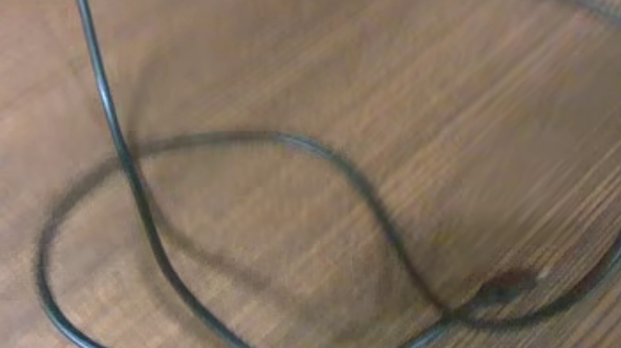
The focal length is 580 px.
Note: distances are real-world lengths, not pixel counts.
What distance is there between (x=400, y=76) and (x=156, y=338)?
0.129 m

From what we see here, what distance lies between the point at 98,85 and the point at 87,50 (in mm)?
19

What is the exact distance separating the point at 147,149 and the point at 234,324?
2.89 inches

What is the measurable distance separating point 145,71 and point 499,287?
0.502ft

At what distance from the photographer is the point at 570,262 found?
0.182 m

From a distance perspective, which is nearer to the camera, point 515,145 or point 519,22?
point 515,145

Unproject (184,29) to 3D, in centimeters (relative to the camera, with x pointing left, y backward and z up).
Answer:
(5.0, -23.8, 5.7)

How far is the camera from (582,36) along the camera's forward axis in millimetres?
228

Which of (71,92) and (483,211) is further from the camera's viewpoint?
(71,92)

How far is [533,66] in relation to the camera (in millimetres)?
222

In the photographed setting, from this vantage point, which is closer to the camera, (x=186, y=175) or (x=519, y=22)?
(x=186, y=175)

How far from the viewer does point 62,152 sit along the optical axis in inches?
8.35

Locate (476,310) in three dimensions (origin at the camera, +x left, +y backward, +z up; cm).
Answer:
(-5.3, -17.6, -4.3)

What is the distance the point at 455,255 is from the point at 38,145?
153 mm

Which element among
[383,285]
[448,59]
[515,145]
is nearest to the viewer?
[383,285]

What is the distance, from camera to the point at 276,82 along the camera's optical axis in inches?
8.78

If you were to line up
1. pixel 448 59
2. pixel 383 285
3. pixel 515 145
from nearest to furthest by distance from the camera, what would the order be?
pixel 383 285 → pixel 515 145 → pixel 448 59

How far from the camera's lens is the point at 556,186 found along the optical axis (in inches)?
7.72

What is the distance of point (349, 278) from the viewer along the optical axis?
18.4 cm

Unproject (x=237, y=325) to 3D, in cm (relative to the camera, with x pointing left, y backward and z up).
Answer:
(2.2, -17.8, -4.8)

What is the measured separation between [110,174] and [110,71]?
4.5 cm

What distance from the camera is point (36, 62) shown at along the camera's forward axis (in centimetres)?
23.3

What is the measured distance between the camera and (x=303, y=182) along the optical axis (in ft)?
0.661
